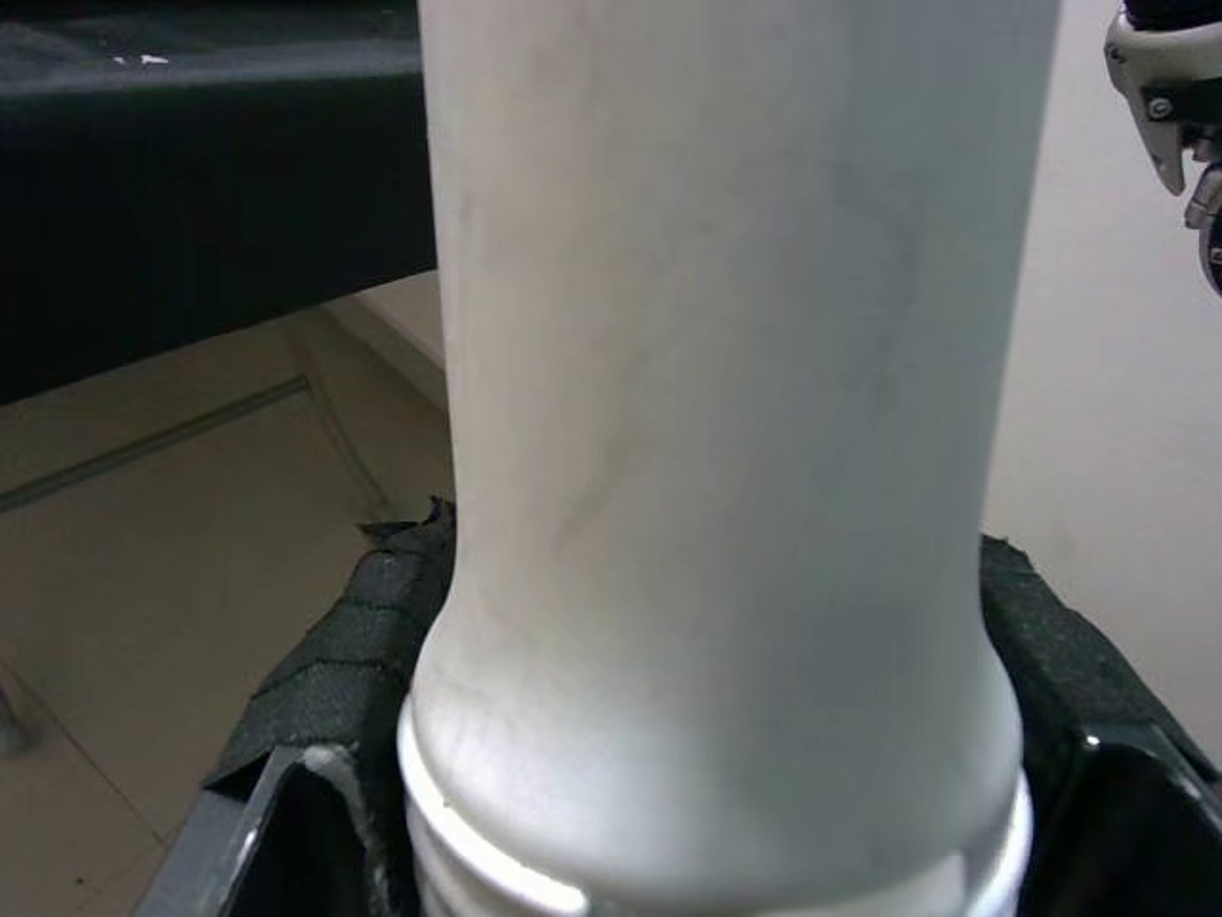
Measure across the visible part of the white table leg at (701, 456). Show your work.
True size: about 4.5 cm
Edges: (452, 449), (988, 466)
Size in pixels = sqrt((988 - 452)^2 + (466 - 449)^2) = 536 px
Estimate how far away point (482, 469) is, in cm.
6.1
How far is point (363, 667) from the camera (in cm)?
6.6
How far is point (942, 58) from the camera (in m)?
0.05
